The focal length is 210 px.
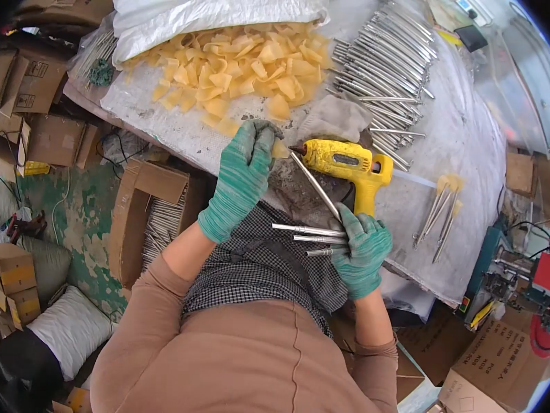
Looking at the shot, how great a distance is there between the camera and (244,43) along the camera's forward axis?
27.7 centimetres

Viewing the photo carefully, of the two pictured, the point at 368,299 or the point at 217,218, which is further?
the point at 368,299

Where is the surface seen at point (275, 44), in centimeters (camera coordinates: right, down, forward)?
(0.2, -26.6, 27.3)

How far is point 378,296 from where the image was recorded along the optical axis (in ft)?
0.943

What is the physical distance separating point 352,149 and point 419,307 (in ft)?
1.957

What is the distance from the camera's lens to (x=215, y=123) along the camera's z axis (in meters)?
0.324

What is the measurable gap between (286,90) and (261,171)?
17.5cm

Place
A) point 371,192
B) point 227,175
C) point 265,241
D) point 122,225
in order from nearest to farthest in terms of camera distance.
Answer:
point 227,175, point 371,192, point 265,241, point 122,225

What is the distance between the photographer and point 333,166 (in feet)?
0.902

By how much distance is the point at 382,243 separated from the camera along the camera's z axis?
0.249 m

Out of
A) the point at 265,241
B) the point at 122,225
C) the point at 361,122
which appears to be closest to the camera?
the point at 361,122

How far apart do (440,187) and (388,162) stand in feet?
0.587

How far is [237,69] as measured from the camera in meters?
0.290

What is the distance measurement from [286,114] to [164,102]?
22.2cm

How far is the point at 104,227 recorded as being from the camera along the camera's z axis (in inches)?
34.25

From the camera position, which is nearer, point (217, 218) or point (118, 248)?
point (217, 218)

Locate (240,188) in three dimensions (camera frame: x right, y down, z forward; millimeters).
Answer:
(-38, -20, 232)

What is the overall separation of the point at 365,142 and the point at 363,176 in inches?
2.66

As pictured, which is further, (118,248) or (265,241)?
(118,248)

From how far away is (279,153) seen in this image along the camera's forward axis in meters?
0.255

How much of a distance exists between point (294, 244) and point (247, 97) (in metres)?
0.295

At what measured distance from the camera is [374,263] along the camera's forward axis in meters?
0.250

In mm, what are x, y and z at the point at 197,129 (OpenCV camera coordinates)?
(-129, -130, 324)
